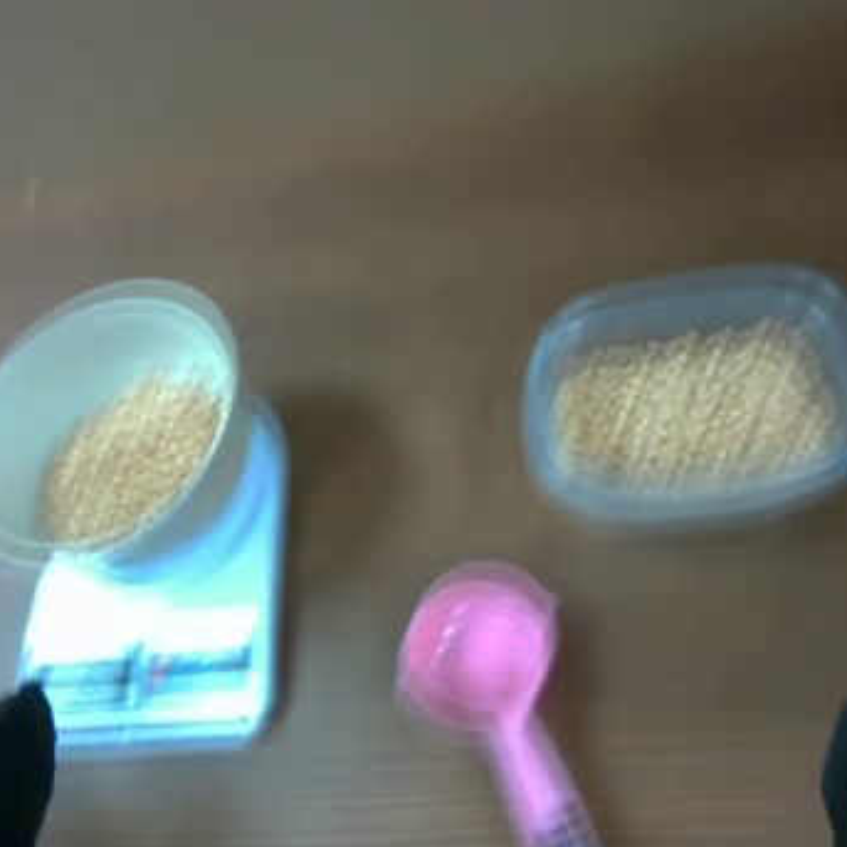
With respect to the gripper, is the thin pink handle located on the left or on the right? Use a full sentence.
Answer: Compared with the jaws, the thin pink handle is off to the right.
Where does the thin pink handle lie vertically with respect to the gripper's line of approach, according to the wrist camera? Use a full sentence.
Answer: The TCP, moving up or down in the tool frame to center on the thin pink handle, needs to go 0.227 meters down.
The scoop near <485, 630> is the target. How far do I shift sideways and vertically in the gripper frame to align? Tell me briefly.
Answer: Move 0.021 meters to the right and 0.193 meters down.
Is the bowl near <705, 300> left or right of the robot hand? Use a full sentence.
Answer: For alignment with the bowl near <705, 300>, the direction of travel is right.
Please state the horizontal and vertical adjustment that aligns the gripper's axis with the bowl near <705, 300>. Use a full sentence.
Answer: Move the gripper 0.136 meters to the right and 0.035 meters down.
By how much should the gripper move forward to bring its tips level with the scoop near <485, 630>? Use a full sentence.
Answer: The approach-axis offset between the TCP and the scoop near <485, 630> is 0.271 meters.
